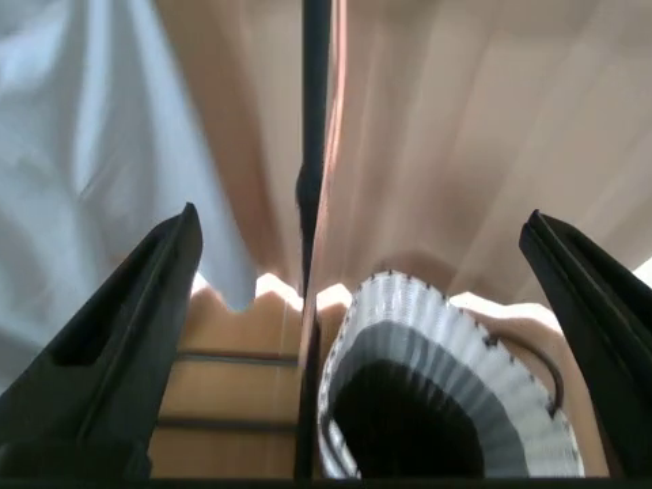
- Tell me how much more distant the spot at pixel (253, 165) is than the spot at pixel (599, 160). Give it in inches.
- 6.9 inches
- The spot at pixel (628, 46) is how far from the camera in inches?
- 21.4 inches
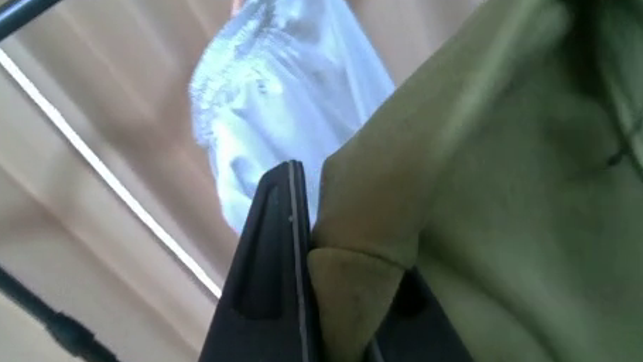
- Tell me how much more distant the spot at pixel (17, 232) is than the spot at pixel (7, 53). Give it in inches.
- 4.1 inches
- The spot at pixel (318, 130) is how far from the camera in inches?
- 18.5 inches
